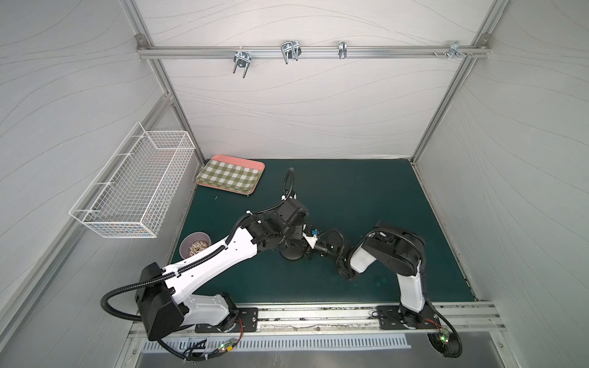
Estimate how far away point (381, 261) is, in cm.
54.5
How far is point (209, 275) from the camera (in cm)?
45.6
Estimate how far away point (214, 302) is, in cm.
59.9
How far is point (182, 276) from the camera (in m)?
0.42
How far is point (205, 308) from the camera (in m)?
0.60
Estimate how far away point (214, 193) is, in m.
1.10
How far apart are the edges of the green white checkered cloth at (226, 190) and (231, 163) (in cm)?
15.7
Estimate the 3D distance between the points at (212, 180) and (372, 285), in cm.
86.8
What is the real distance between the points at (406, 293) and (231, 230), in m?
0.50
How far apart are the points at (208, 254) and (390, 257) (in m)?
0.40
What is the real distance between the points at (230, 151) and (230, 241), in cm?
83.4
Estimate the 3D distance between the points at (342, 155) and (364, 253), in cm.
75.9
